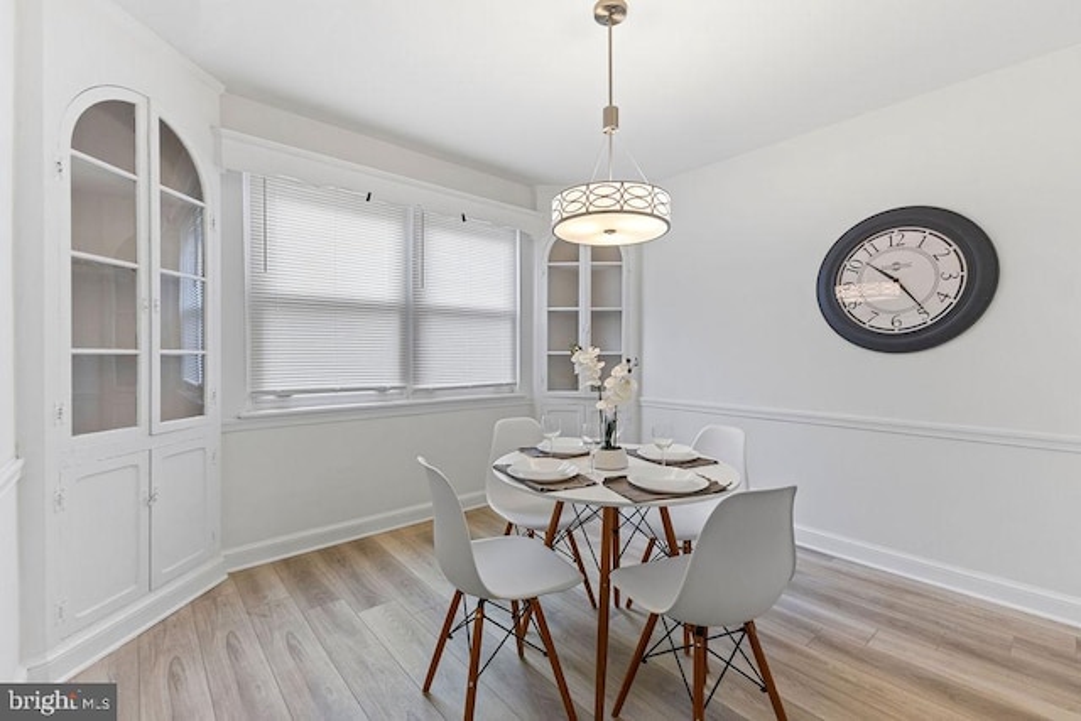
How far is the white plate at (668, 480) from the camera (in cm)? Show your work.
Opposite edges: (626, 477), (709, 483)
Actual size ≈ 31.7 cm
Size in the image = √((709 - 626)² + (483 - 477)²) = 83 px
Focal length ≈ 480 px
Distance = focal length × actual size / size in the image = 480 × 31.7 / 83 = 183.3 cm
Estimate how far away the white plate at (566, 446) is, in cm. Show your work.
Opposite edges: (536, 446), (587, 446)
Actual size ≈ 25.2 cm
Size in the image = 587 - 536 = 51 px
Distance = focal length × actual size / size in the image = 480 × 25.2 / 51 = 237.2 cm
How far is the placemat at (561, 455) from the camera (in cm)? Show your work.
Opposite edges: (517, 449), (588, 455)
Actual size ≈ 34.3 cm
Size in the image = √((588 - 517)² + (455 - 449)²) = 71 px
Distance = focal length × actual size / size in the image = 480 × 34.3 / 71 = 231.9 cm
